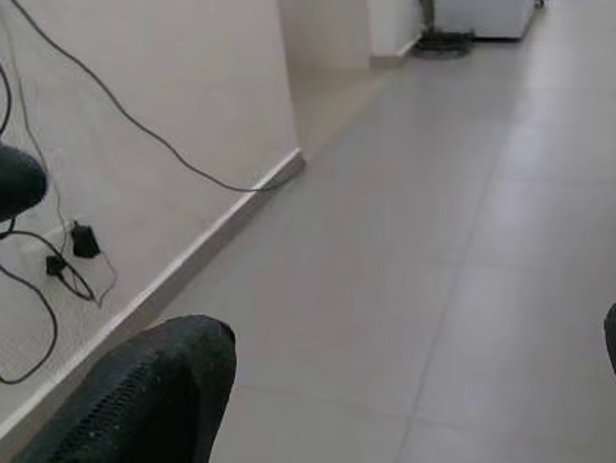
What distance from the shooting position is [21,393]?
1.047m

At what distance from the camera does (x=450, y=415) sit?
0.965 metres

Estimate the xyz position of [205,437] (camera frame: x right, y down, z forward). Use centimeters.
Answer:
(-1.5, 3.0, 8.7)

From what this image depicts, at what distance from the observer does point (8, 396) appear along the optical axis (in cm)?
102.5

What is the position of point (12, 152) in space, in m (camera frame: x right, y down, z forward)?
(-0.072, -0.019, 0.155)

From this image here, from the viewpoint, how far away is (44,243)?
3.498 ft

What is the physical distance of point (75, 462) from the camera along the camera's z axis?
0.209 ft

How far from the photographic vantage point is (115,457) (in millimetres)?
66

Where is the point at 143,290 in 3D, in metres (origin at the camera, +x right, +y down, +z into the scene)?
(-0.346, 0.127, 1.301)

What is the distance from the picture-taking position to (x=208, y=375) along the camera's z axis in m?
0.088

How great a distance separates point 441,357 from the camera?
108.3 centimetres

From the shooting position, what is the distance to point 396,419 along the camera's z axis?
97.5 centimetres
